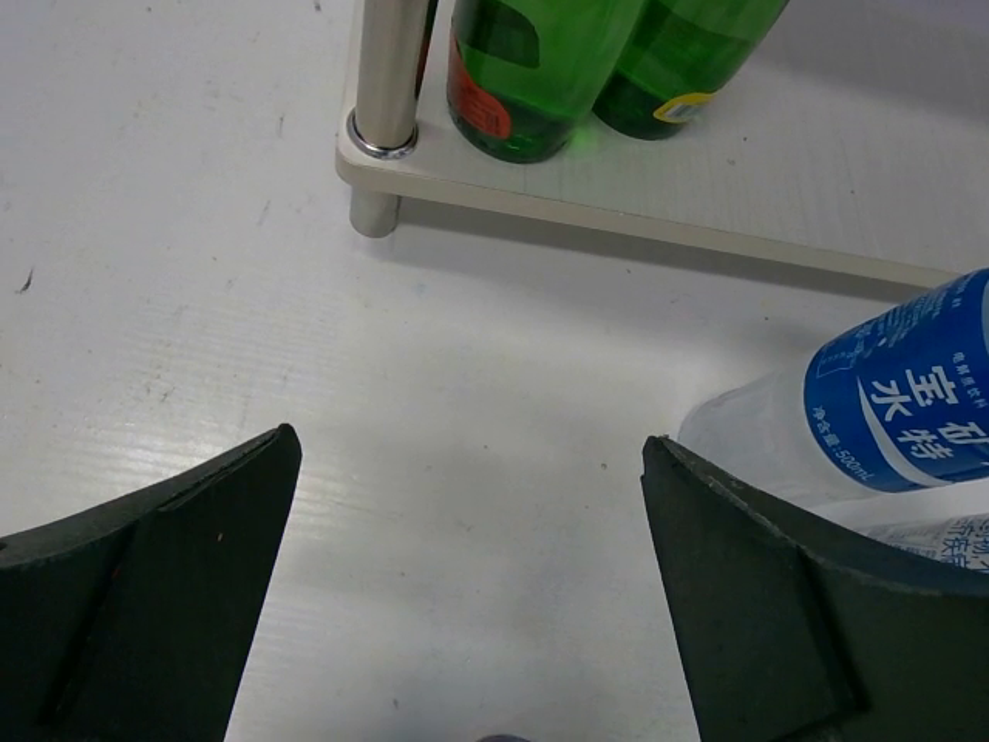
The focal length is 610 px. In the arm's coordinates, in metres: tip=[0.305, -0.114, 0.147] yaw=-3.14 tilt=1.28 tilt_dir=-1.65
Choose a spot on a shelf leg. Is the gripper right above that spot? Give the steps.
Shelf leg: pixel (396, 30)
Where the gripper would land: (395, 523)
Gap right in the picture ≈ -0.028 m
Gap up in the picture ≈ 0.145 m
Picture right, in the arm's axes = (cos(yaw), sin(yaw)) = (cos(-3.14), sin(-3.14)) = (-1.000, -0.002)
Picture up, in the arm's axes = (-sin(yaw), cos(yaw)) = (0.002, -1.000)
Move = gap right × picture right + gap up × picture up = -0.028 × (-1.000, -0.002) + 0.145 × (0.002, -1.000) = (0.028, -0.145) m
Goal = tip + move = (0.305, -0.114) + (0.028, -0.145) = (0.333, -0.259) m
Length of the move = √(0.028² + (-0.145)²) = 0.148 m
Lined up (within 0.02 m)? 0.148 ≥ 0.02, so no
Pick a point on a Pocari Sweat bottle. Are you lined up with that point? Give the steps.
Pocari Sweat bottle: pixel (881, 413)
Where the gripper would land: (395, 523)
Gap right in the picture ≈ 0.144 m
Gap up in the picture ≈ 0.027 m
Picture right, in the arm's axes = (cos(yaw), sin(yaw)) = (cos(-3.14), sin(-3.14)) = (-1.000, -0.002)
Picture up, in the arm's axes = (-sin(yaw), cos(yaw)) = (0.002, -1.000)
Move = gap right × picture right + gap up × picture up = 0.144 × (-1.000, -0.002) + 0.027 × (0.002, -1.000) = (-0.144, -0.027) m
Goal = tip + move = (0.305, -0.114) + (-0.144, -0.027) = (0.161, -0.141) m
Length of the move = √((-0.144)² + (-0.027)²) = 0.147 m
Lined up (within 0.02 m)? 0.147 ≥ 0.02, so no
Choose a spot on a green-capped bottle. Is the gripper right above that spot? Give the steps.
Green-capped bottle: pixel (530, 61)
Where the gripper would land: (395, 523)
Gap right in the picture ≈ 0.021 m
Gap up in the picture ≈ 0.150 m
Picture right, in the arm's axes = (cos(yaw), sin(yaw)) = (cos(-3.14), sin(-3.14)) = (-1.000, -0.002)
Picture up, in the arm's axes = (-sin(yaw), cos(yaw)) = (0.002, -1.000)
Move = gap right × picture right + gap up × picture up = 0.021 × (-1.000, -0.002) + 0.150 × (0.002, -1.000) = (-0.021, -0.150) m
Goal = tip + move = (0.305, -0.114) + (-0.021, -0.150) = (0.284, -0.264) m
Length of the move = √((-0.021)² + (-0.150)²) = 0.151 m
Lined up (within 0.02 m)? 0.151 ≥ 0.02, so no
